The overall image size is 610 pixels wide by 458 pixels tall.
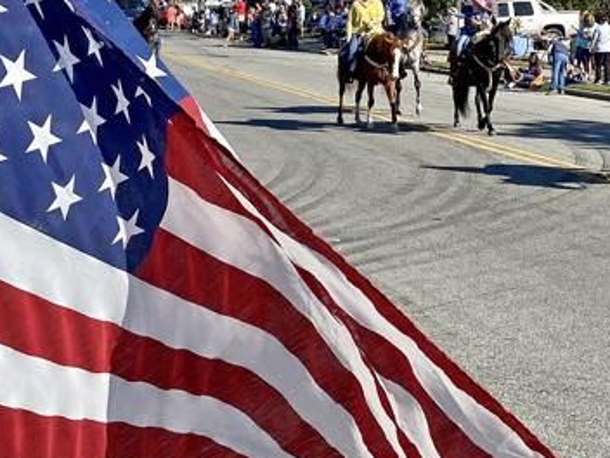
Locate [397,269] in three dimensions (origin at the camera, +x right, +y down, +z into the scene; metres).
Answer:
(0.72, 0.32, 11.06)

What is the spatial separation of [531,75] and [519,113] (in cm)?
964

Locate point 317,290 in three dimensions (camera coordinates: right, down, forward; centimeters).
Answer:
(3, 12, 284)

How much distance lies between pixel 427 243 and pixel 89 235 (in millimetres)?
9674

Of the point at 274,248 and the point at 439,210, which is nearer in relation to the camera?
the point at 274,248

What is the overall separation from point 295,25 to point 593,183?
5043 cm

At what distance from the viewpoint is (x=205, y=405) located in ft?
9.28

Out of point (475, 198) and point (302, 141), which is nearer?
point (475, 198)

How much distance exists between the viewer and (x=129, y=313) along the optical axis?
8.97ft

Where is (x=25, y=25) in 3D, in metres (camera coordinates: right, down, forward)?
(-0.53, -0.39, 2.63)

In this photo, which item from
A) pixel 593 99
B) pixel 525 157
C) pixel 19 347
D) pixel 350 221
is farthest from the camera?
pixel 593 99

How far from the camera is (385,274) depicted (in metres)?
10.9

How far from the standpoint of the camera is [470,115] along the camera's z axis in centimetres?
2507

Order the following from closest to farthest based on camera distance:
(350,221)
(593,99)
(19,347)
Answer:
(19,347) → (350,221) → (593,99)

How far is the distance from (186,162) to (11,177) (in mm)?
352

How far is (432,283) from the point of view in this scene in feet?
34.6

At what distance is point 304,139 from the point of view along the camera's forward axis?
68.0ft

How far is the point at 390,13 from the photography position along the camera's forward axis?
23850 millimetres

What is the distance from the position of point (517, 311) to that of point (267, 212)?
6.96 metres

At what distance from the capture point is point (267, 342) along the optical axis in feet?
9.17

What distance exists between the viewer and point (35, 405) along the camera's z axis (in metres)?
2.68

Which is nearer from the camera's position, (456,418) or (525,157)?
(456,418)

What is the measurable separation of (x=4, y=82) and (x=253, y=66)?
4199cm
